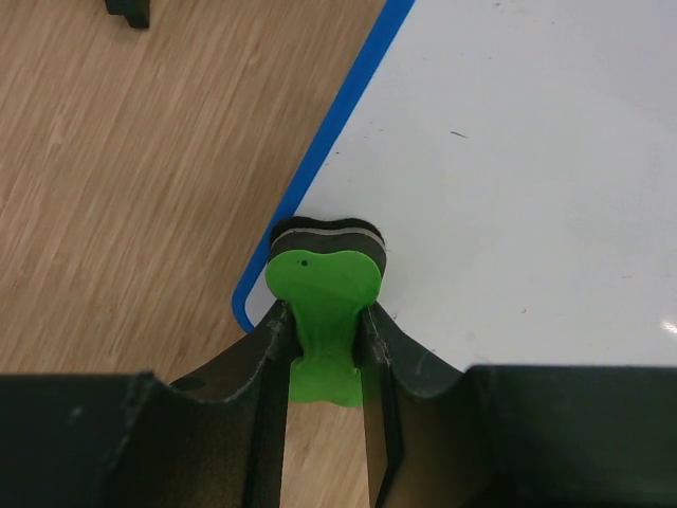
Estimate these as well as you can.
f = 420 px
The range from the camera to the spot at pixel (351,292) is 13 cm.
The distance from the camera to the spot at pixel (263,158) is 20 cm.
From the look of it, the spot at pixel (214,168) is 20 cm from the camera.
The scene depth at the spot at pixel (423,198) is 13 cm.
The spot at pixel (122,318) lies at roughly 19 cm from the camera.
